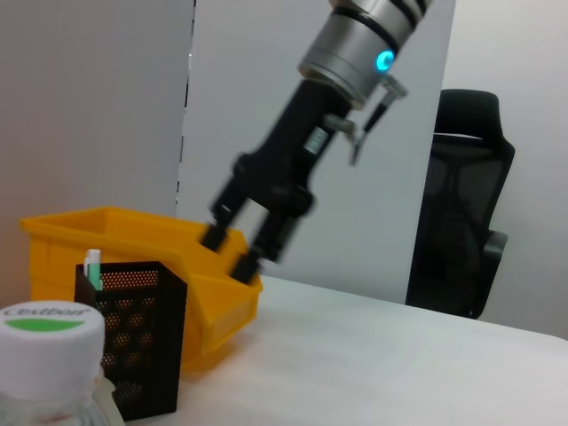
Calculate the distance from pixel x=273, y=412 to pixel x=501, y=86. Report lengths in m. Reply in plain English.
Measured point to point, pixel x=273, y=412 and pixel x=501, y=86 are 2.26 metres apart.
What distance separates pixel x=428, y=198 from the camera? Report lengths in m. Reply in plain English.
Relative to the camera, pixel x=428, y=198 sits at a depth of 2.26 metres.
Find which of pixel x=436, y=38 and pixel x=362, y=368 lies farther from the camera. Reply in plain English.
Checking pixel x=436, y=38 against pixel x=362, y=368, the farther from the camera turns out to be pixel x=436, y=38.
